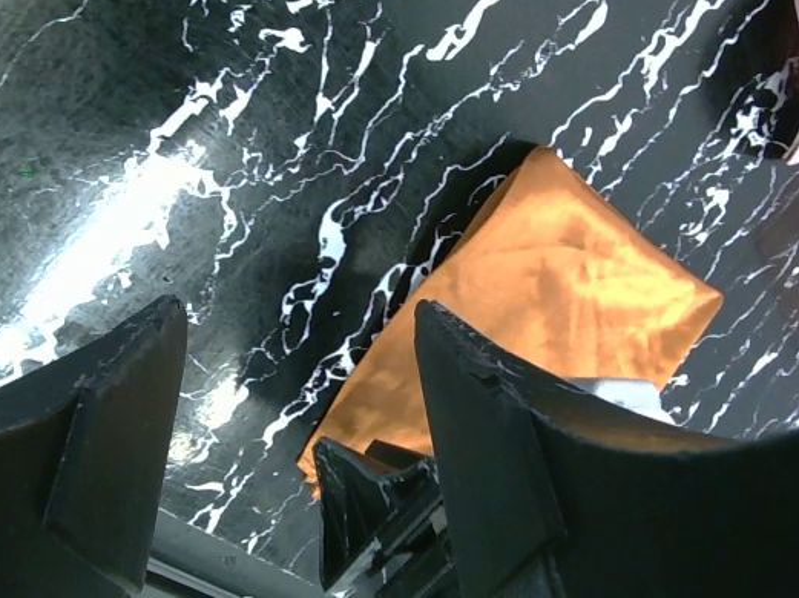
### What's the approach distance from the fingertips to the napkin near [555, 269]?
About 14.2 cm.

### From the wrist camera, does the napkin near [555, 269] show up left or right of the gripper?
Right.

